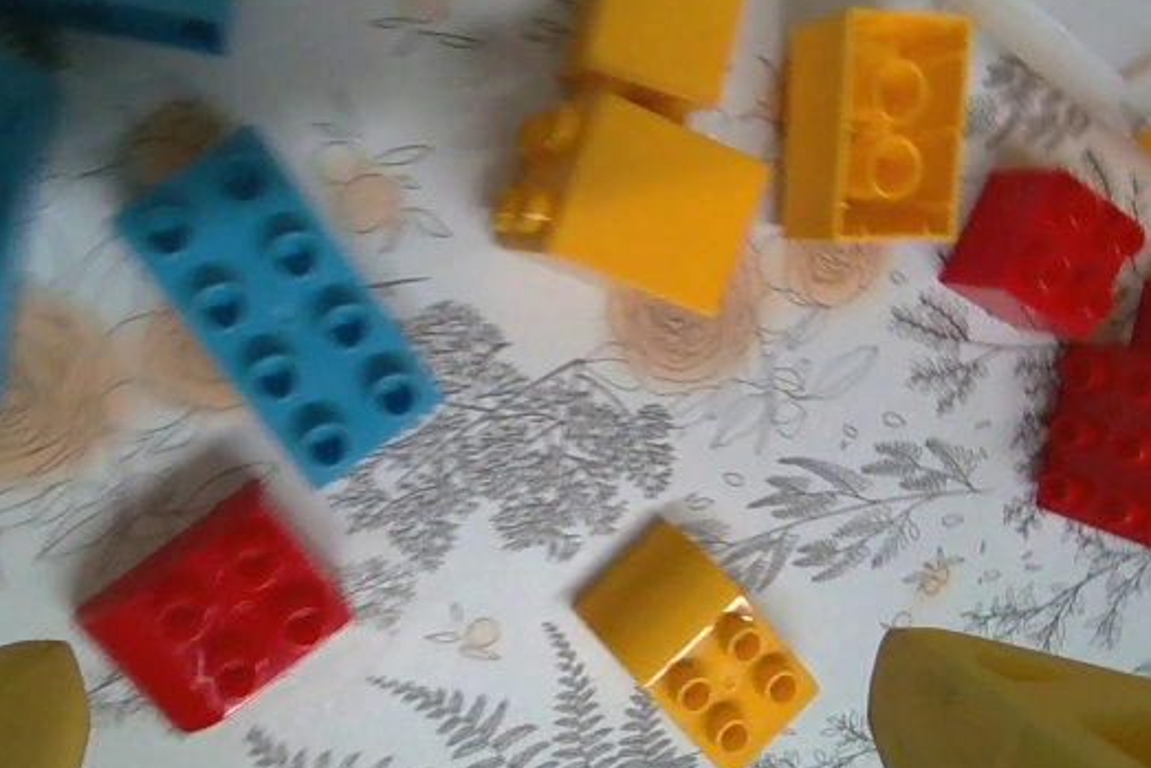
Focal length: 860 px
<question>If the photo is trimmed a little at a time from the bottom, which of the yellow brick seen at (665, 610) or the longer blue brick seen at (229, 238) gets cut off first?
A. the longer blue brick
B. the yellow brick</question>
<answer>B.</answer>
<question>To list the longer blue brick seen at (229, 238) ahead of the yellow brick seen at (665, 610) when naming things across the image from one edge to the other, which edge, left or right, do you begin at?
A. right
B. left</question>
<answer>B.</answer>
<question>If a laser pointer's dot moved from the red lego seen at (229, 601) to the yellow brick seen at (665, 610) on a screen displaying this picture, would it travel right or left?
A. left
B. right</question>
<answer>B.</answer>
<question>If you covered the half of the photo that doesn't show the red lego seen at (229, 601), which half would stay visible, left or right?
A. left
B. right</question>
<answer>A.</answer>
